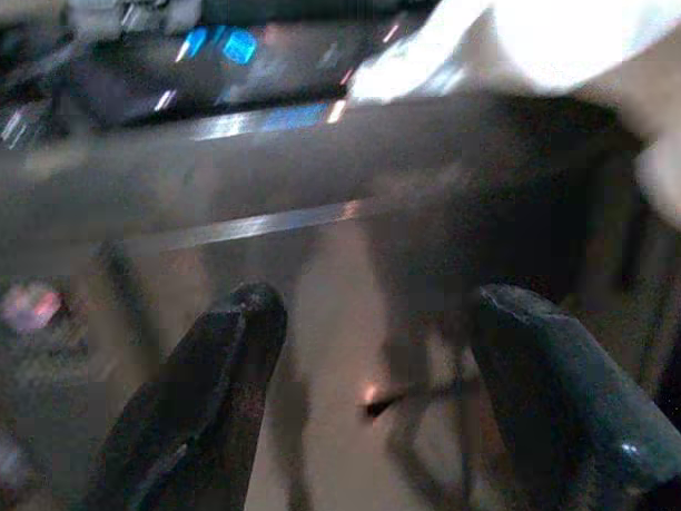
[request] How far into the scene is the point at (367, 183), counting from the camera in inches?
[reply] 9.7 in
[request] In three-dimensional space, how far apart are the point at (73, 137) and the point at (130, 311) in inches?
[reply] 3.6 in
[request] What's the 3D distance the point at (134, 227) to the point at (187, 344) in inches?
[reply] 6.8 in
